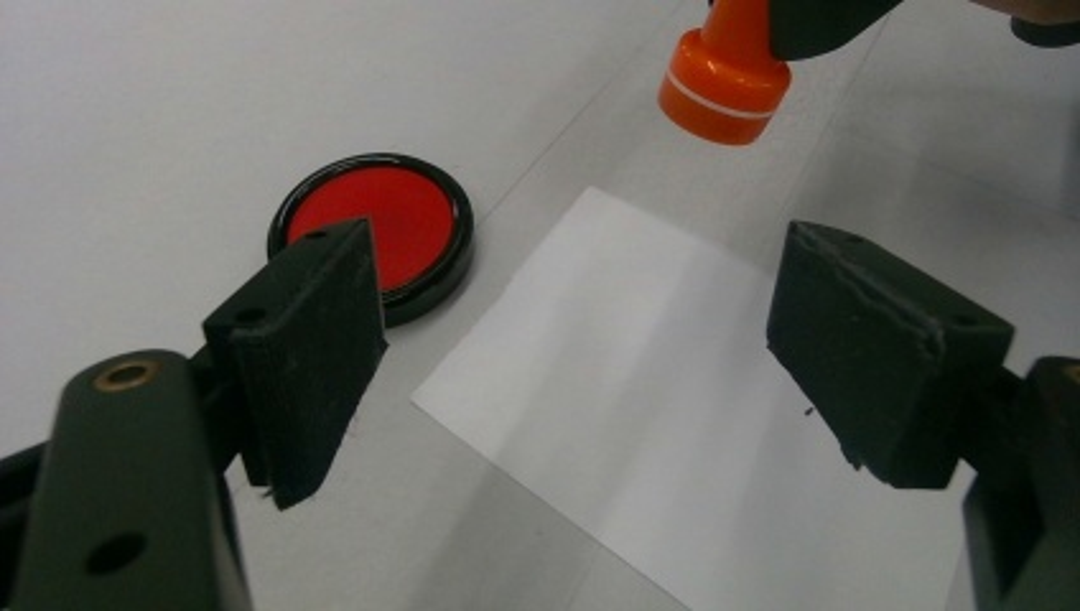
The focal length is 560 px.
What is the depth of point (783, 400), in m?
0.169
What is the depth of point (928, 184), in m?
0.218
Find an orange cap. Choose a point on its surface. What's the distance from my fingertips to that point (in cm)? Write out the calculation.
Where the fingertips would meet: at (564, 281), depth ≈ 10.8 cm
Orange cap: at (724, 82), depth ≈ 11.4 cm
Forward = object depth - fingertip depth = 11.4 - 10.8 = 0.6 cm
Right of the fingertips ≈ 3.3 cm
Down from the fingertips ≈ -4.1 cm
Straight-line distance = sqrt(forward^2 + right^2 + down^2) = sqrt(0.6^2 + 3.3^2 + (-4.1)^2) = 5.3 cm
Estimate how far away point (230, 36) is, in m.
0.264
